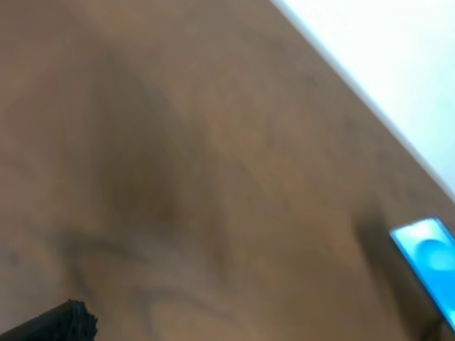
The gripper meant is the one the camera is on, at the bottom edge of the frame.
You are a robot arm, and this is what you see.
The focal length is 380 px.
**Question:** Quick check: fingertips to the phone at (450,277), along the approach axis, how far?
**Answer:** 27.6 centimeters.

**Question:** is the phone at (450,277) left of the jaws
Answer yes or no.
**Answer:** No.

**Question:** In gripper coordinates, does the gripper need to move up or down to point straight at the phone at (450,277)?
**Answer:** Down.

